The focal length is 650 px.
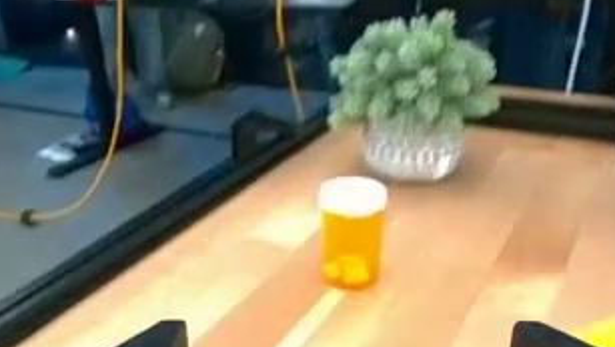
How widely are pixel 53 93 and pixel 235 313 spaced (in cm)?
388.2

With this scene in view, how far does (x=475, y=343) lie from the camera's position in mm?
379

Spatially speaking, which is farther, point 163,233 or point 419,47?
point 419,47

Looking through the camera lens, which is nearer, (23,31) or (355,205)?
(355,205)

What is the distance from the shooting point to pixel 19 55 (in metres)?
4.378

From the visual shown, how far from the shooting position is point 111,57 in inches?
109.27

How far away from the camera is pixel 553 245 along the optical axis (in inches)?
19.19

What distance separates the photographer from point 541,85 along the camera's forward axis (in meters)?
1.102

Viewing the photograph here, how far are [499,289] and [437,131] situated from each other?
16.9 cm

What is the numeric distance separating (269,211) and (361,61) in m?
0.151

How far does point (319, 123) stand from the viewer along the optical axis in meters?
0.706

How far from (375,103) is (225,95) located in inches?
128.34

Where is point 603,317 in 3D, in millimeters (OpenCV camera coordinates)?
(183, 90, 401)

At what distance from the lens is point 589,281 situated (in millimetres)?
439

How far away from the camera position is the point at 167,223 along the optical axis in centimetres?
51.0

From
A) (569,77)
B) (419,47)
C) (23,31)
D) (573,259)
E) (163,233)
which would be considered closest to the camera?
(573,259)

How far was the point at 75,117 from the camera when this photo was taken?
3.561m

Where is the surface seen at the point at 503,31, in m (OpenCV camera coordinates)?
(0.336, -0.242, 1.162)

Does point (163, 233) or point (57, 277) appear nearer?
point (57, 277)

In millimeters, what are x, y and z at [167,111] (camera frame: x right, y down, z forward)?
(-770, -333, 3562)

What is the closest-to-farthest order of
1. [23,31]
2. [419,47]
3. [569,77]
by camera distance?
1. [419,47]
2. [569,77]
3. [23,31]

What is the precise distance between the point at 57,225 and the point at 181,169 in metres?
0.629

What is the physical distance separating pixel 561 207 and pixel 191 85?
10.670 feet
